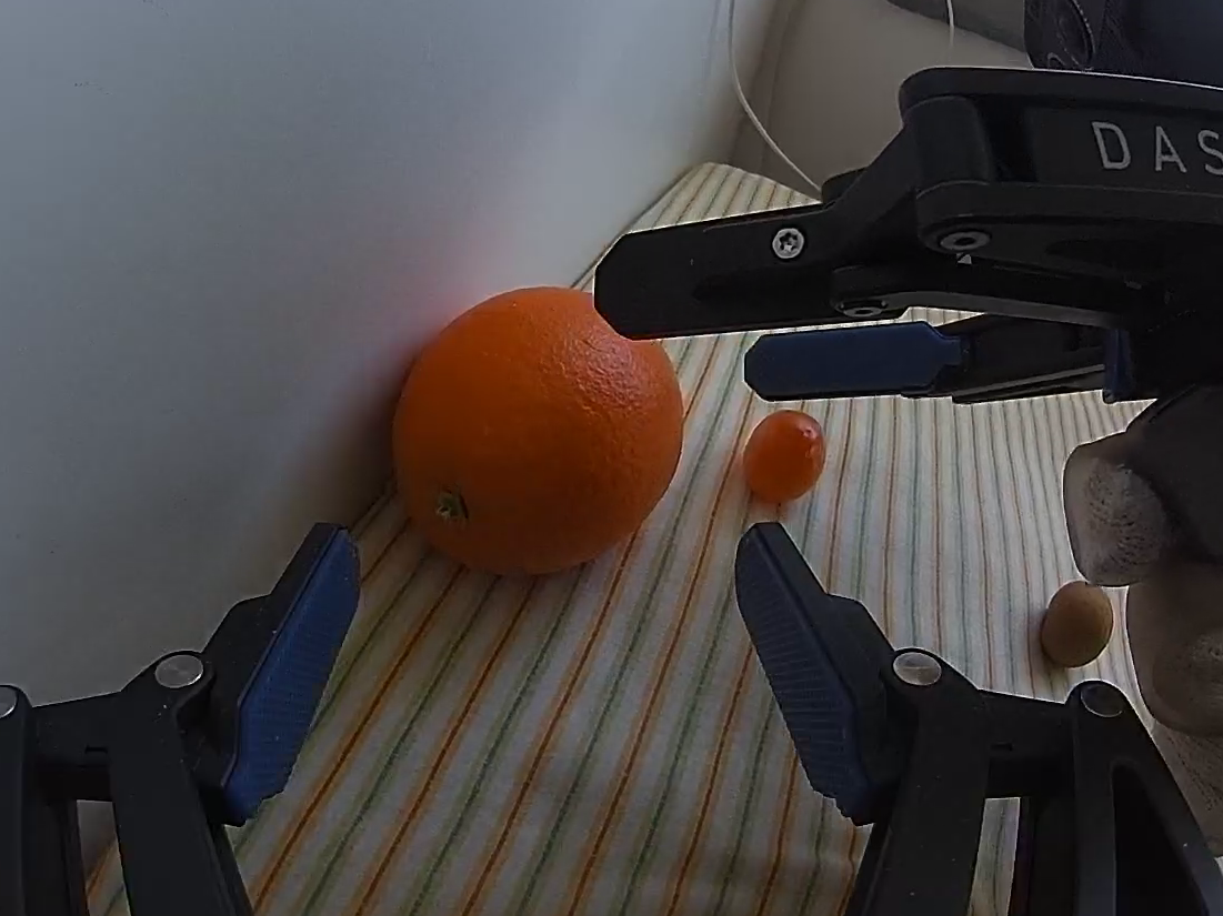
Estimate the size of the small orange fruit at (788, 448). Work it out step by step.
Physical span ≈ 2.8 cm
Endpoints: (760, 504), (806, 413)
Span in the image = sqrt((806 - 760)^2 + (504 - 413)^2) = 102 px
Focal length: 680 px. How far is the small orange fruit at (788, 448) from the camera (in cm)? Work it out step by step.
Distance = focal length * physical span / span in the image = 680 * 2.8 / 102 = 18.7 cm
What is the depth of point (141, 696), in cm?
6.5
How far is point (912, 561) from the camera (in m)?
0.172
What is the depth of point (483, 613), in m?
0.144
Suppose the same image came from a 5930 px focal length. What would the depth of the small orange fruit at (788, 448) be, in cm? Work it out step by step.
Distance = focal length * physical span / span in the image = 5930 * 2.8 / 102 = 162.8 cm
